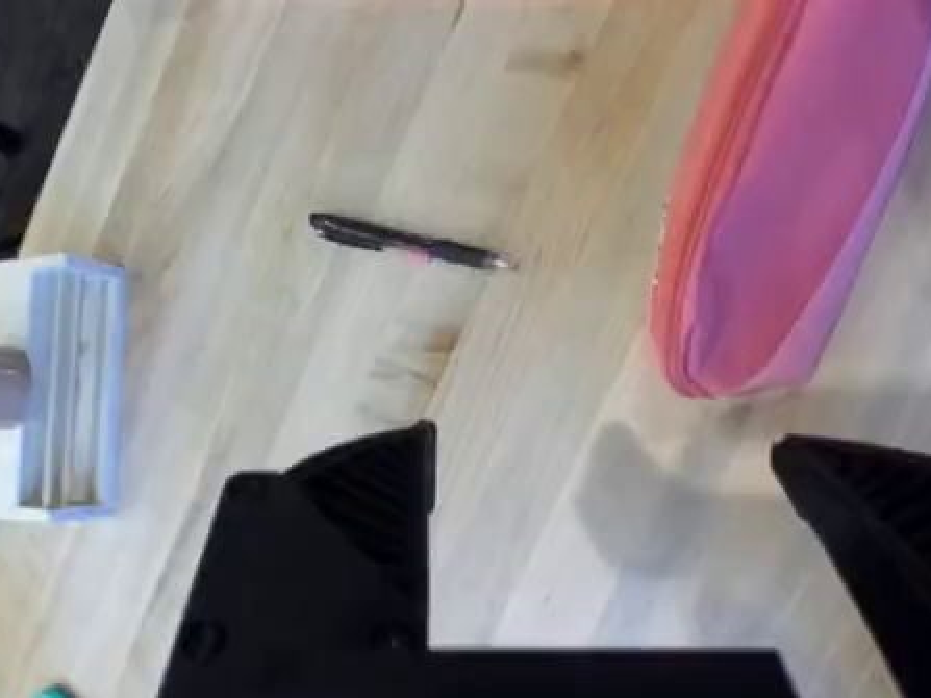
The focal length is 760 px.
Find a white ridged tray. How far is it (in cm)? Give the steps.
Location: (32, 471)
Endpoints: (23, 519), (37, 259)
Size in the image = √((37 - 23)² + (519 - 259)²) = 260 px
Physical size ≈ 18.1 cm
Depth = focal length × physical size / size in the image = 760 × 18.1 / 260 = 52.9 cm
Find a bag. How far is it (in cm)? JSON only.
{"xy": [804, 123], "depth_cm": 28.5}
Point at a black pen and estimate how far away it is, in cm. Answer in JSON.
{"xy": [350, 232], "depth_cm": 46.4}
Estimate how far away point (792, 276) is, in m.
0.31
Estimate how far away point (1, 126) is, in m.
2.09
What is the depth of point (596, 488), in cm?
39.0
